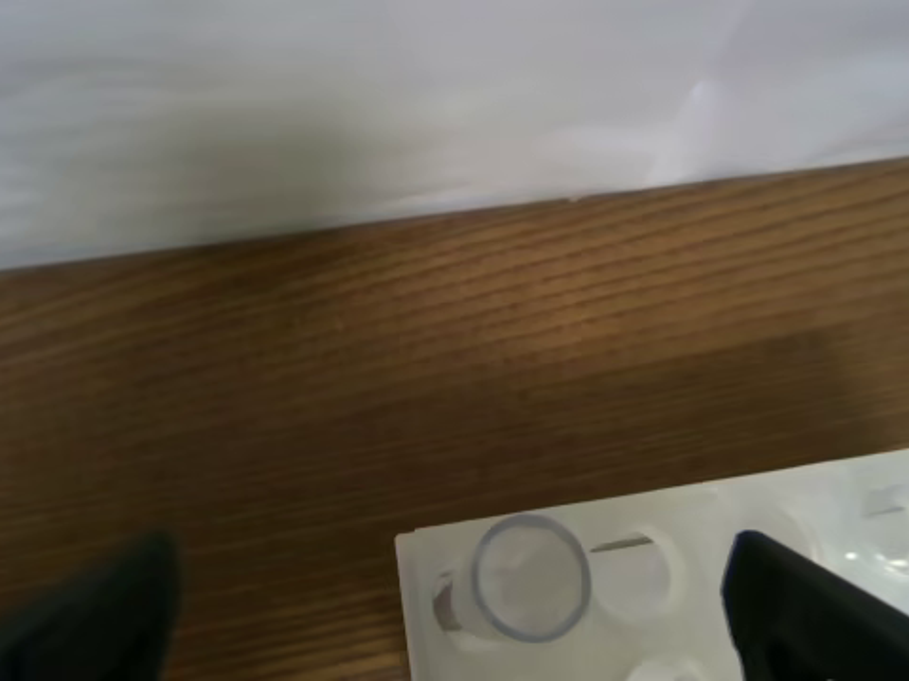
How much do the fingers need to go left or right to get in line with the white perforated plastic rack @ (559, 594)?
right: 0.021 m
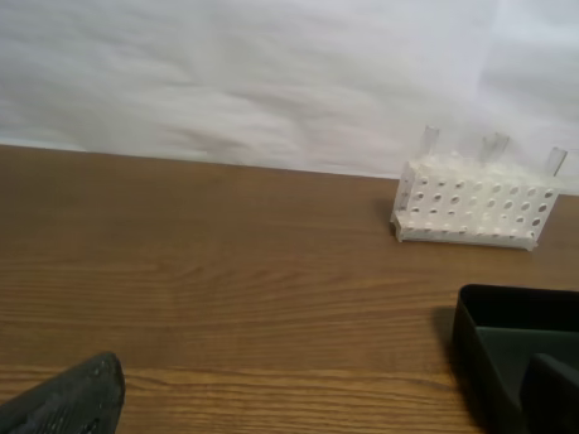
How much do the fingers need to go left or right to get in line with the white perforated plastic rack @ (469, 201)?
right: 0.163 m
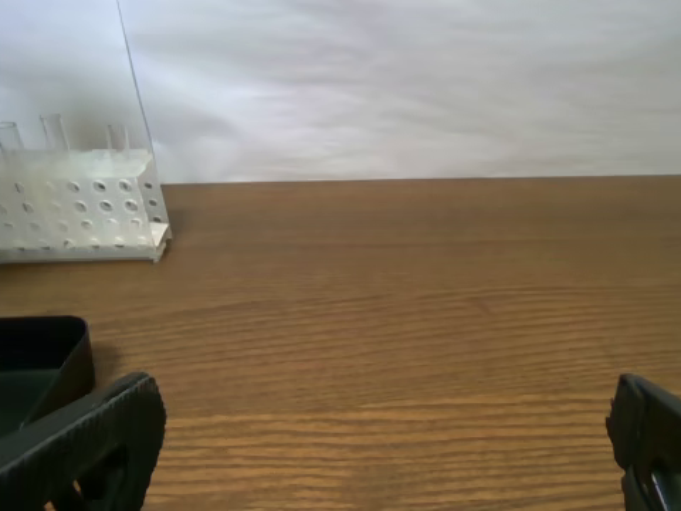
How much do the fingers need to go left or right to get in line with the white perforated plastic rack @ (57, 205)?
left: 0.317 m
